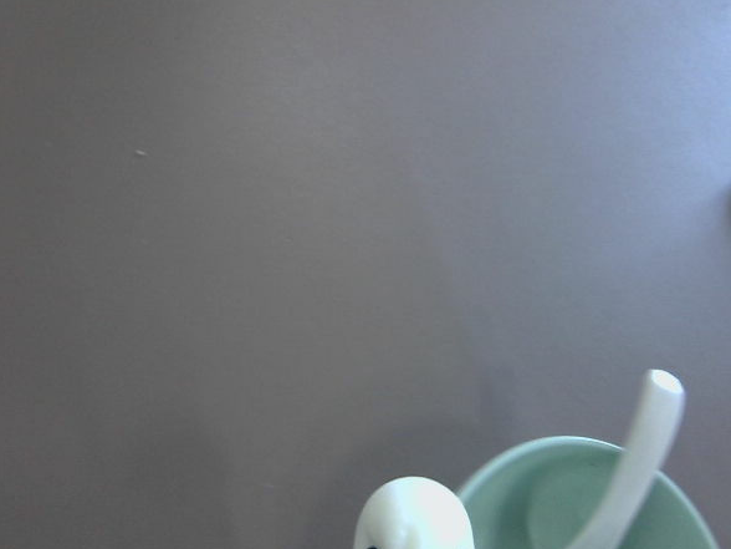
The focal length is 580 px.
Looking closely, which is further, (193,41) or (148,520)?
(193,41)

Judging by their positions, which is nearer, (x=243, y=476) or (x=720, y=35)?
(x=243, y=476)

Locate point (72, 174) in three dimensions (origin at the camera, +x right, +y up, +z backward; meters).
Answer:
(-0.141, 0.048, -0.279)

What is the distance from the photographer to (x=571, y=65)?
391 millimetres

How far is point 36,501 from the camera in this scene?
0.23 metres

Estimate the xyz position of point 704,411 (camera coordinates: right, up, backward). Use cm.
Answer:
(18.5, -7.5, -31.2)

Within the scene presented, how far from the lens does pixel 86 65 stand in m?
0.30

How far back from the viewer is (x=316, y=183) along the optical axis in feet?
1.01

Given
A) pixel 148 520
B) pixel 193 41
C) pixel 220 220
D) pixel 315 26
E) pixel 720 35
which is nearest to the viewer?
pixel 148 520

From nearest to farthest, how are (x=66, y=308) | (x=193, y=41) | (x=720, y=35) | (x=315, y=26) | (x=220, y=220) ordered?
1. (x=66, y=308)
2. (x=220, y=220)
3. (x=193, y=41)
4. (x=315, y=26)
5. (x=720, y=35)

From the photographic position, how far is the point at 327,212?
0.30 m

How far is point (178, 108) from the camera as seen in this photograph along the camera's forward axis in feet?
1.02

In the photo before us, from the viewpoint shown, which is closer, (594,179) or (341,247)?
(341,247)

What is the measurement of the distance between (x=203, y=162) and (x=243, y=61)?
6.9 cm

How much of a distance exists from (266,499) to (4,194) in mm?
181

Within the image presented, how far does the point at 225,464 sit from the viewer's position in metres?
0.25

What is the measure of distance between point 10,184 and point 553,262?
278 mm

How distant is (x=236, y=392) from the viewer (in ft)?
0.86

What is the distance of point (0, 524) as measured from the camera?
224 millimetres

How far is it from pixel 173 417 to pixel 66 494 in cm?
4.9

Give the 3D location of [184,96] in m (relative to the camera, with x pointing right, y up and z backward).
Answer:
(-0.098, 0.096, -0.314)

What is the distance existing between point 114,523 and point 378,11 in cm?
31.6

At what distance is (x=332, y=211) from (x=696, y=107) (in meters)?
0.29
